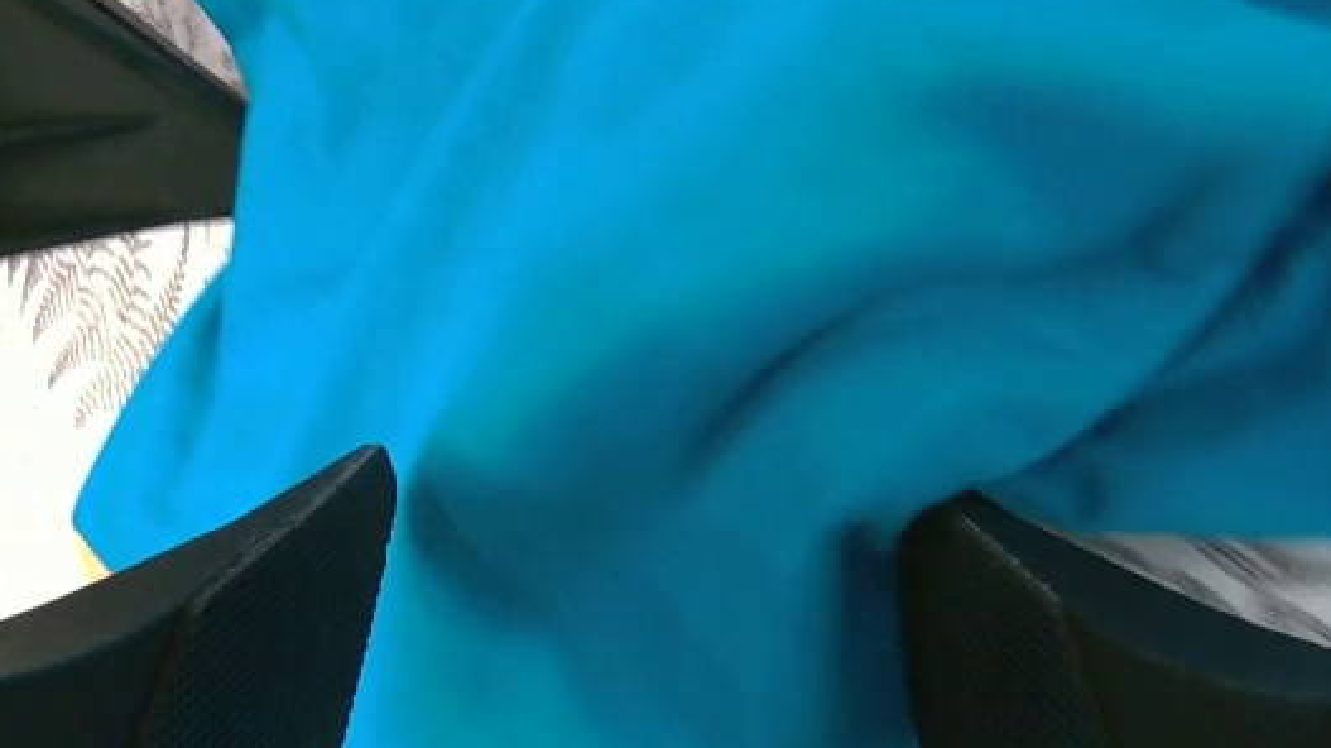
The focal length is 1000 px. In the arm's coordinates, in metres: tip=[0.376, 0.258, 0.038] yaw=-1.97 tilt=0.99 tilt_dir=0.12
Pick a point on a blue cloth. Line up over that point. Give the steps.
Blue cloth: pixel (794, 132)
Where the gripper would land: (630, 467)
Gap right in the image ≈ 0.029 m
Gap up in the image ≈ 0.047 m
Image right, in the arm's axes = (cos(yaw), sin(yaw)) = (cos(-1.97), sin(-1.97)) = (-0.389, -0.921)
Image up, in the arm's axes = (-sin(yaw), cos(yaw)) = (0.921, -0.389)
Move = gap right × image right + gap up × image up = 0.029 × (-0.389, -0.921) + 0.047 × (0.921, -0.389) = (0.032, -0.045) m
Target = tip + move = (0.376, 0.258) + (0.032, -0.045) = (0.408, 0.213) m
Length of the move = √(0.032² + (-0.045)²) = 0.055 m
Lined up to begin with (within 0.02 m)? 0.055 ≥ 0.02, so no
